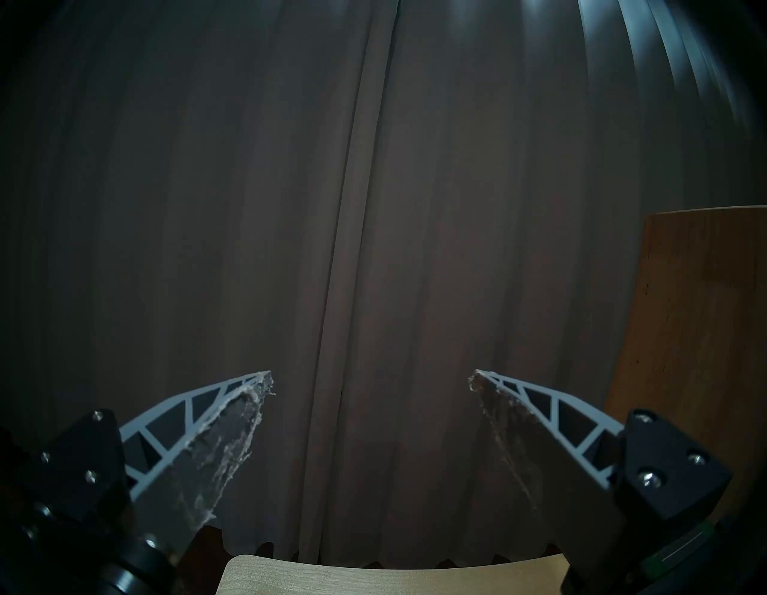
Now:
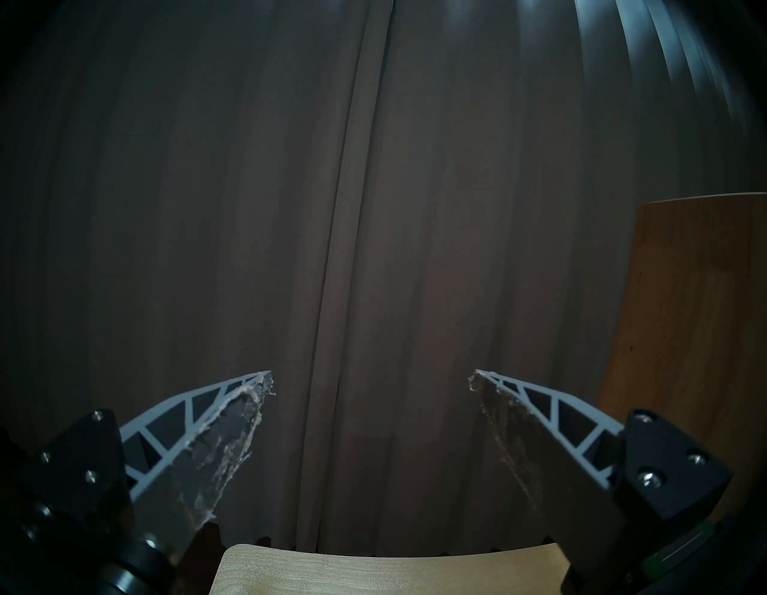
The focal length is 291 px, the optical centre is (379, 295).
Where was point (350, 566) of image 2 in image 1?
[353, 577]
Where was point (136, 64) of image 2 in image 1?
[140, 68]
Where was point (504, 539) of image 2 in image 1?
[507, 545]
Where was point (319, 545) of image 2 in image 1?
[322, 549]
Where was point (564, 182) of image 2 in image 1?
[569, 187]
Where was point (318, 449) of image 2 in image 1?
[321, 455]
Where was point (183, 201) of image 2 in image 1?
[187, 206]
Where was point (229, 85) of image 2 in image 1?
[233, 90]
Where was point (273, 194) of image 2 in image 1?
[277, 199]
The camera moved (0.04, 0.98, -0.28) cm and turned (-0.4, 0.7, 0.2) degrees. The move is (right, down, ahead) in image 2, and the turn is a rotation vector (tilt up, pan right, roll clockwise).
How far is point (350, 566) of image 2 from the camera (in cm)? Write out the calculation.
Match in image 1: (353, 577)
Lens distortion: too large to triangulate
Depth ~ 24.2 cm
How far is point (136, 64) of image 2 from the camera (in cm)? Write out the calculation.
Match in image 1: (140, 68)
Lens distortion: too large to triangulate
Depth ~ 64.1 cm
